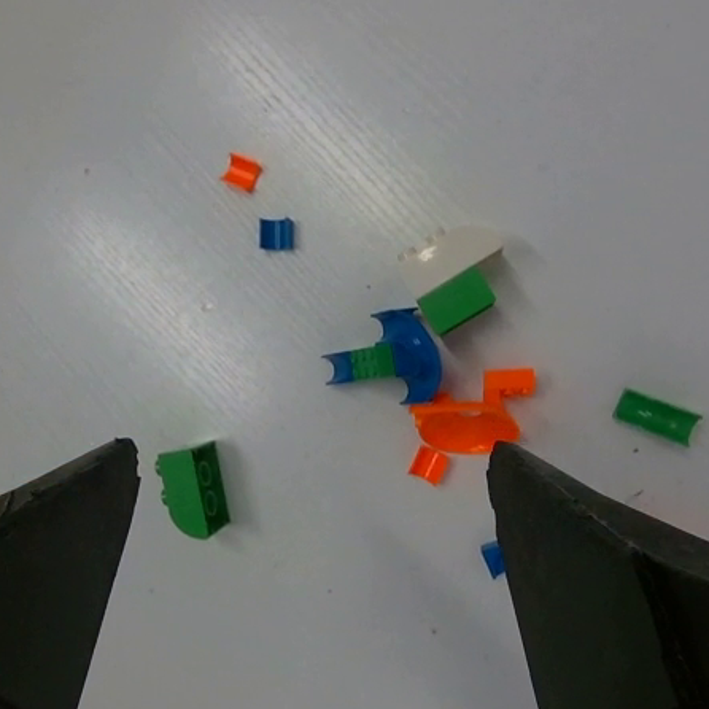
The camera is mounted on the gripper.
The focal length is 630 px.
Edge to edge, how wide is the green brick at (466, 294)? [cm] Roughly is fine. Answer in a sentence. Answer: For the green brick at (466, 294), the width is 2 centimetres.
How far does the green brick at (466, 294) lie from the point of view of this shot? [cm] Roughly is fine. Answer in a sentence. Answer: The estimated depth of the green brick at (466, 294) from the camera is 29 centimetres.
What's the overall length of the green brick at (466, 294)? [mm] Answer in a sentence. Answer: The length of the green brick at (466, 294) is about 32 millimetres.
